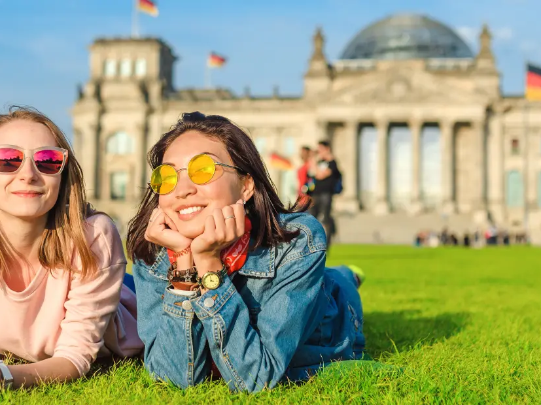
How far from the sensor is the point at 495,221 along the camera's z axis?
197 ft

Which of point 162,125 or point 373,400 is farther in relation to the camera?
point 162,125

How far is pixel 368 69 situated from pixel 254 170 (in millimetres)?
64982

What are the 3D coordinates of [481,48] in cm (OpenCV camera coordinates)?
(1768, -1293, 6230)

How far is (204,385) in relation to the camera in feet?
12.5

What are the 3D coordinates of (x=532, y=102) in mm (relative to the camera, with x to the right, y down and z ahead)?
(22316, -8489, 63019)

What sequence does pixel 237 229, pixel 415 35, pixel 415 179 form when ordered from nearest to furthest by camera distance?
pixel 237 229, pixel 415 179, pixel 415 35

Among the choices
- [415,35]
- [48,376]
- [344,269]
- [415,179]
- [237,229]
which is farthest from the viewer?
[415,35]

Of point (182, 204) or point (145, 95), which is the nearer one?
point (182, 204)

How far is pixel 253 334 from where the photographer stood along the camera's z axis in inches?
138

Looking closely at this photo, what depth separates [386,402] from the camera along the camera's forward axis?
3432 mm

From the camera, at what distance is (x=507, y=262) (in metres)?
21.7

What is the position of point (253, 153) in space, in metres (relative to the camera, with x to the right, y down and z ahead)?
(-0.08, -0.23, 3.58)

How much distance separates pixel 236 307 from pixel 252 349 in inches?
9.0

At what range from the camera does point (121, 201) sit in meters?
68.1

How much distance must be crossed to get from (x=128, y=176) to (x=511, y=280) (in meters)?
58.1

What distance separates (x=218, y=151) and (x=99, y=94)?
68261 mm

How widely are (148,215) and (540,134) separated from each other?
212 feet

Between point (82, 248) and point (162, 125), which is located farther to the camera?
point (162, 125)

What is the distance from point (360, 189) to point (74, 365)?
60.7 m

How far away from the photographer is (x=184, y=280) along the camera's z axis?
137 inches

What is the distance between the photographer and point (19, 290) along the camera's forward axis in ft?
13.3

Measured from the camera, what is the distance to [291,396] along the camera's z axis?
3.58 m
